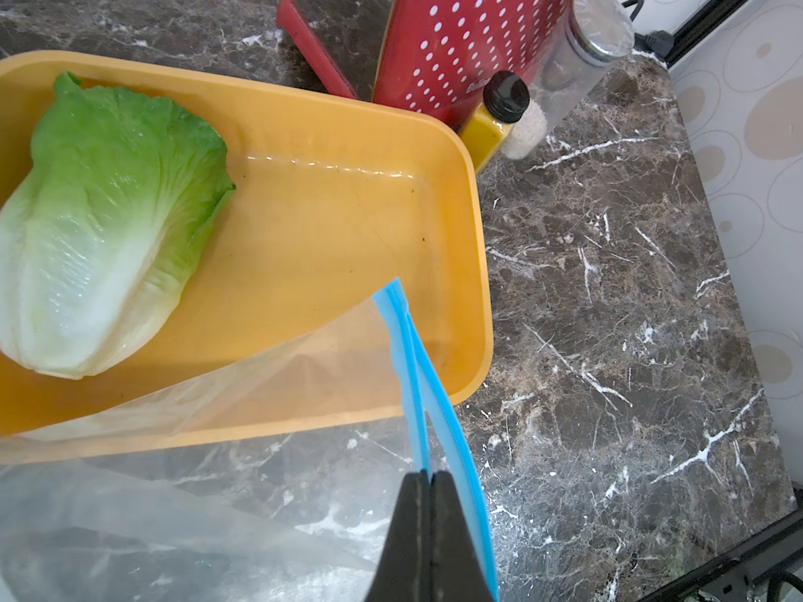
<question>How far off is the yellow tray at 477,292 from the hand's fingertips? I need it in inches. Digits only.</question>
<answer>8.6</answer>
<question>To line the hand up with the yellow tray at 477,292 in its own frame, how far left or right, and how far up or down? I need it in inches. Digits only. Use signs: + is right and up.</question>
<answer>[1.8, -1.7]</answer>
